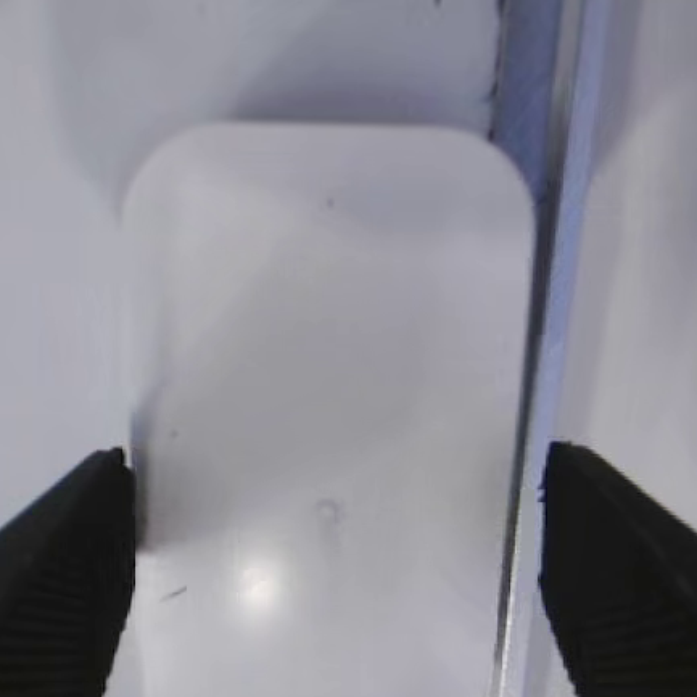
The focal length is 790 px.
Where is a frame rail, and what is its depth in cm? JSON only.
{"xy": [549, 298], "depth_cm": 16.3}
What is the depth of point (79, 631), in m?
0.096
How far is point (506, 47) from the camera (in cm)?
14.4
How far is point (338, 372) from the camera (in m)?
0.125
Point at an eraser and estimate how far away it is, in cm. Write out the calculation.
Pixel: (325, 298)
Endpoints: (137, 434), (514, 434)
Span in pixels = 514 - 137 = 377 px
True span ≈ 6.1 cm
Distance from the camera = focal length × true span / span in pixels = 790 × 6.1 / 377 = 12.8 cm
